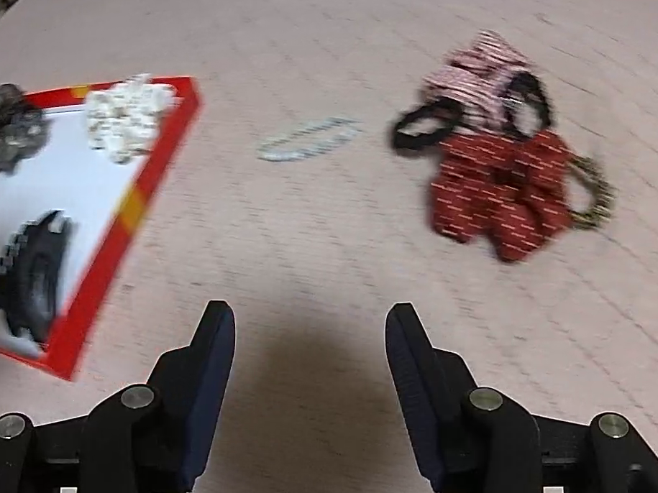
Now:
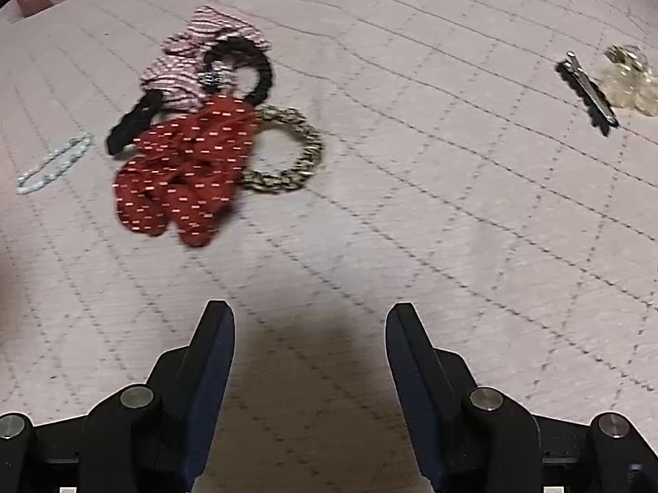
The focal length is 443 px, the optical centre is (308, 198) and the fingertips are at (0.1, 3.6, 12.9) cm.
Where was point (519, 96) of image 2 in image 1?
out of view
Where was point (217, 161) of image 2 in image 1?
[555, 191]
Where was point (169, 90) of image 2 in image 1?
[465, 103]
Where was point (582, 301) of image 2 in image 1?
out of view
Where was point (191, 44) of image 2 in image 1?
[484, 65]
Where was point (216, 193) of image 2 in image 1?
[559, 221]
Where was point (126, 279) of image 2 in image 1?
[437, 281]
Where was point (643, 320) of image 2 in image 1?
out of view
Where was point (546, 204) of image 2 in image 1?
out of view
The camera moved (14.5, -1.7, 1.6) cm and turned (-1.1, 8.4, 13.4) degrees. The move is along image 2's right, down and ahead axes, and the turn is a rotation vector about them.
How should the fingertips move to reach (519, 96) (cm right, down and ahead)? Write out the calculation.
Match in image 1: out of view, so can't triangulate
Depth ≈ 23.9 cm
Right of the camera ≈ 12.6 cm
Down from the camera ≈ -6.1 cm
From the fingertips = (right, down, depth) - fingertips = (12.6, -6.1, 23.9) - (0.1, 3.6, 12.9) = (12.5, -9.7, 11.0) cm
Between the fingers? no
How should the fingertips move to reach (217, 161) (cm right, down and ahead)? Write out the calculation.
Match in image 1: (555, 191)
Lens distortion: too large to triangulate
Depth ≈ 21.8 cm
Right of the camera = (x - centre x) * depth / focal length = (217 - 308) * 21.8 / 443 = -4.5 cm
Down from the camera = (y - centre y) * depth / focal length = (161 - 198) * 21.8 / 443 = -1.8 cm
From the fingertips = (right, down, depth) - fingertips = (-4.5, -1.8, 21.8) - (0.1, 3.6, 12.9) = (-4.6, -5.4, 8.9) cm
Between the fingers? no
